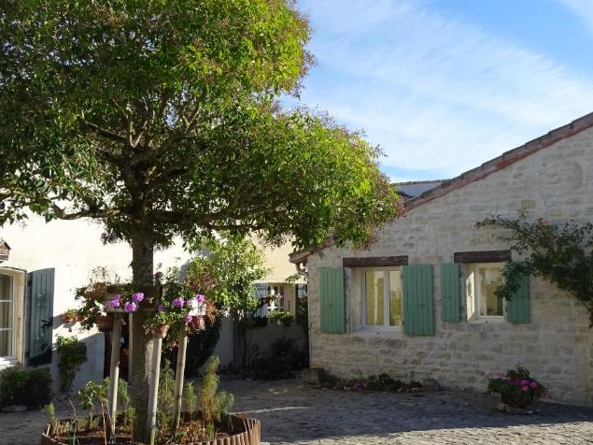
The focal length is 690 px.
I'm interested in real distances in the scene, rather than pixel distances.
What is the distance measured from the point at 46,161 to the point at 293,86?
2466 millimetres

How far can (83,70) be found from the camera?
4998 mm

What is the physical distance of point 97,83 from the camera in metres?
4.97

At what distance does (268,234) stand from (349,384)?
19.2 ft

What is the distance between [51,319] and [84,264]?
106 cm

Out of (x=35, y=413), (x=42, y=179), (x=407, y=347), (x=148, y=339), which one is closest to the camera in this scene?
(x=42, y=179)

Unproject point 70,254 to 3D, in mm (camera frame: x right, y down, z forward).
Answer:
(-3611, 520, 11237)

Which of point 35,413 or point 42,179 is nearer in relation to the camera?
point 42,179

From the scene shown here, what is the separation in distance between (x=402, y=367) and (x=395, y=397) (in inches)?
36.9

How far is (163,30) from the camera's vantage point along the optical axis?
5.06 meters

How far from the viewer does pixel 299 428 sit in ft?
26.8

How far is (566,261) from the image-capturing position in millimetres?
9322

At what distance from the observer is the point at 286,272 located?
17361 millimetres

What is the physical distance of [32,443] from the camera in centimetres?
742

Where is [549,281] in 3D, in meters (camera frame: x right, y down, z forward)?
(3.64, 0.85, 9.80)

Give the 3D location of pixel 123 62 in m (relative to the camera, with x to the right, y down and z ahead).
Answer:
(-1.22, -1.13, 4.98)

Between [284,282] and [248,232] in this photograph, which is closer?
[248,232]

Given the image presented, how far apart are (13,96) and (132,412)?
9.49 ft

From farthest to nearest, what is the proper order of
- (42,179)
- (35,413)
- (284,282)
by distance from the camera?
(284,282), (35,413), (42,179)

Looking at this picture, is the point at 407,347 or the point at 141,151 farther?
the point at 407,347

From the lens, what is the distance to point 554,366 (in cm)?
979

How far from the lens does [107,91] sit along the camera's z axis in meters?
5.03

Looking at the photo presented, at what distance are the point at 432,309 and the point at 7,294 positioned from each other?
6.58 m
